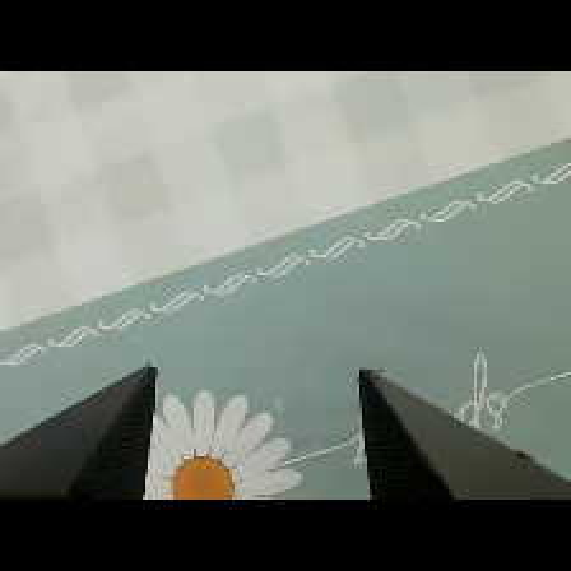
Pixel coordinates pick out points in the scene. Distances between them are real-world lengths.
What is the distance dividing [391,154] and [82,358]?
0.750ft

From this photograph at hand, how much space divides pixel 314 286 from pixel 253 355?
2.22 inches

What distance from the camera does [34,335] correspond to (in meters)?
0.384

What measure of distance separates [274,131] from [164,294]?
12.2 cm

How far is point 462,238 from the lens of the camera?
37.2 centimetres

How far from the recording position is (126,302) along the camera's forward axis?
0.382 meters

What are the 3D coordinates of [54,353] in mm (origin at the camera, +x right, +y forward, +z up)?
(-132, 383, -36)

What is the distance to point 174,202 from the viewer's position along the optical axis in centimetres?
38.2

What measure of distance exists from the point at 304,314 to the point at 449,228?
0.338ft

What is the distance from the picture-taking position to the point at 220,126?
1.250 feet

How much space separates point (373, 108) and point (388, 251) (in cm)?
8.8

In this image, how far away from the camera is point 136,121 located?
0.384 metres

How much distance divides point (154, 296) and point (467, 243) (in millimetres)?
195

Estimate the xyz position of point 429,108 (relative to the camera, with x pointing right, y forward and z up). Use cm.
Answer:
(10.0, 37.4, 11.5)

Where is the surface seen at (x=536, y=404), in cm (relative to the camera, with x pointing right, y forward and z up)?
(16.3, 36.8, -6.5)

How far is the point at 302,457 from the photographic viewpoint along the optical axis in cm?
37.2

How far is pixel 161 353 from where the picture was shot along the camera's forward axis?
1.243ft

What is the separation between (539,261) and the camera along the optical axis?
36.9cm
